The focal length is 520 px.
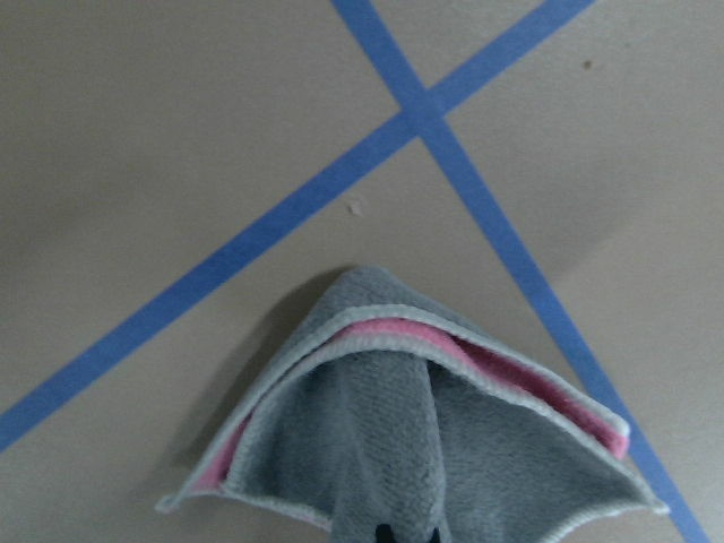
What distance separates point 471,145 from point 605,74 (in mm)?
51

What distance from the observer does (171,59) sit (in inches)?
5.94

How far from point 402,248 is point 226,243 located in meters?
0.058

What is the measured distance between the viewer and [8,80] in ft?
0.476

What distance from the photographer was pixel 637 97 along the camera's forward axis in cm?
17.8

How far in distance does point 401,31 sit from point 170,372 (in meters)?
0.133

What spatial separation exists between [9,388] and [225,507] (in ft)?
0.277

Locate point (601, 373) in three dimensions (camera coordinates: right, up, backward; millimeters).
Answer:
(94, -41, -207)

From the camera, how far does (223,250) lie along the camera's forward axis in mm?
168

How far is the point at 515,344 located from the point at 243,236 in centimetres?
10.7

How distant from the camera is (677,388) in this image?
21.5cm

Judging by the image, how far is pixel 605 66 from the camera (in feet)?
0.569

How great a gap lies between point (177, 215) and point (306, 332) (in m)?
0.054

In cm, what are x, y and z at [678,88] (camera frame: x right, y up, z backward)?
(10.9, 6.2, -18.0)

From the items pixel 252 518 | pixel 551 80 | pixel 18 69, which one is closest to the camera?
pixel 18 69

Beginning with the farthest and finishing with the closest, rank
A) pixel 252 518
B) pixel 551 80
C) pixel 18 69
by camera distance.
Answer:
pixel 252 518 > pixel 551 80 > pixel 18 69

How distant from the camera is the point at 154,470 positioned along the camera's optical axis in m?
0.186

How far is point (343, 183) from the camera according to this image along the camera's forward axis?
169 millimetres

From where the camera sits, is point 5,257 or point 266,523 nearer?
point 5,257

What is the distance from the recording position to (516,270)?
0.618ft

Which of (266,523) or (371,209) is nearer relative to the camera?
(371,209)

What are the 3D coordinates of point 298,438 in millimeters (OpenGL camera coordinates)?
(-22, -57, -175)

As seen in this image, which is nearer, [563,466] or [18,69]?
[18,69]
